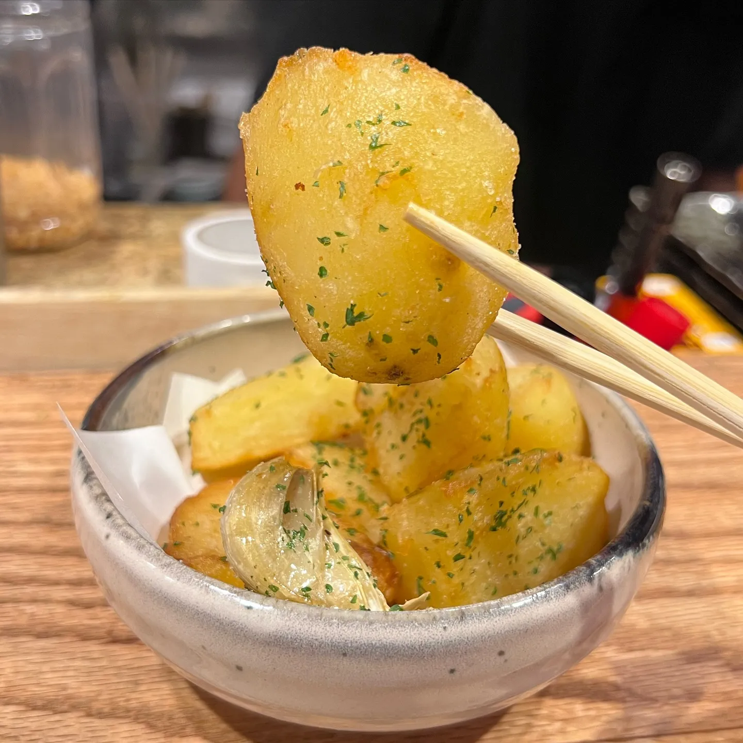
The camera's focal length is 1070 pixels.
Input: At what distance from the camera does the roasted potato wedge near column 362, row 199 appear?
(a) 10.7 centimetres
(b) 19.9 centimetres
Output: b
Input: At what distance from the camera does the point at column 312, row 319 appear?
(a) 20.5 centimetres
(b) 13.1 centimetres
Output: a
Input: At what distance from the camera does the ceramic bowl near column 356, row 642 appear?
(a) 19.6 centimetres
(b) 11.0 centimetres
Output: a
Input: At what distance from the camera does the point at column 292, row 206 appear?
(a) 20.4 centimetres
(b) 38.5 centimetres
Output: a
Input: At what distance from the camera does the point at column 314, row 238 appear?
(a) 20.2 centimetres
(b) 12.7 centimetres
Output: a
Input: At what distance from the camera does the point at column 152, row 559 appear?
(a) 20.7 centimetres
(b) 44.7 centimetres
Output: a
